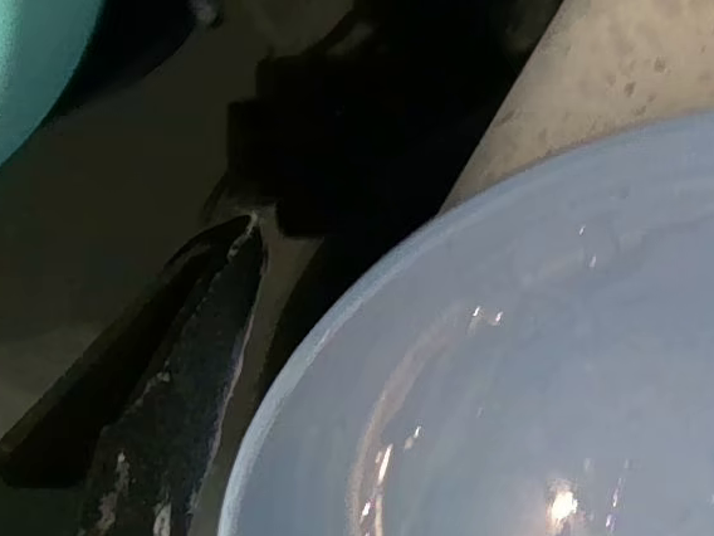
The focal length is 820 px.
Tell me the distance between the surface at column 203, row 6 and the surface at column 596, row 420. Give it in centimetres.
My estimate is 11.2 cm.

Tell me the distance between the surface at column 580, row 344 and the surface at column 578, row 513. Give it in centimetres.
My estimate is 4.1 cm.

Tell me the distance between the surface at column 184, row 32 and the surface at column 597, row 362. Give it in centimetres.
My estimate is 10.2 cm.

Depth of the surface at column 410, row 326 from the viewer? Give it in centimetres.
Somewhere near 15.9 cm.

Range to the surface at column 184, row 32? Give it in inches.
It's 5.9 in away.

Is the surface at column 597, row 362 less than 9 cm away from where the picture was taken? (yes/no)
No.

